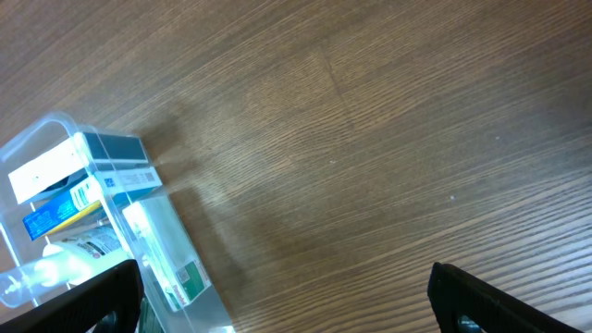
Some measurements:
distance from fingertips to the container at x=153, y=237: 26 centimeters
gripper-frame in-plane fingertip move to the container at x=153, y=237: left by 14 centimeters, then down by 12 centimeters
